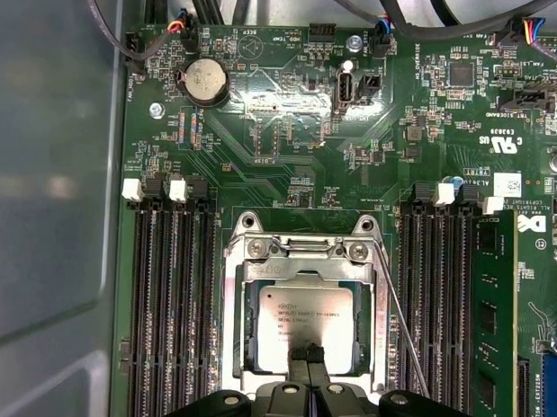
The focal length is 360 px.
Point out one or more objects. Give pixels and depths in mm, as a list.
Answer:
- seated cpu (302,319): 158 mm
- cpu cover (246,332): 165 mm

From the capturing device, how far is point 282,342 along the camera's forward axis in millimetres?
158

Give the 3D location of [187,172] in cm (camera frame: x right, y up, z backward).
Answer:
(-4.3, 1.7, -17.1)

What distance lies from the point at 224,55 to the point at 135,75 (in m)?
0.045

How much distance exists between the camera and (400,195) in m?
0.169

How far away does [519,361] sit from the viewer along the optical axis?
153 millimetres

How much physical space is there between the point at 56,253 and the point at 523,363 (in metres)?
0.197

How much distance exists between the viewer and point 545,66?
17.0 cm

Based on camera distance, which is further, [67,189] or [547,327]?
[547,327]

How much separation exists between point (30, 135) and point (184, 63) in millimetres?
83

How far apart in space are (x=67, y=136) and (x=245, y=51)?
0.089 metres

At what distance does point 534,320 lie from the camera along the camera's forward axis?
164 mm

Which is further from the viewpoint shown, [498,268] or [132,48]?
[132,48]

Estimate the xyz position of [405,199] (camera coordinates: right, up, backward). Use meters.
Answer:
(0.060, 0.004, -0.168)

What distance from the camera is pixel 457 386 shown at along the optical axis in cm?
16.0

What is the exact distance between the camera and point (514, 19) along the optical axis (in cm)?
16.1

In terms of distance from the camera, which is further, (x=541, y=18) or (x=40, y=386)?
(x=541, y=18)

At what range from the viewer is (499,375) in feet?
0.457
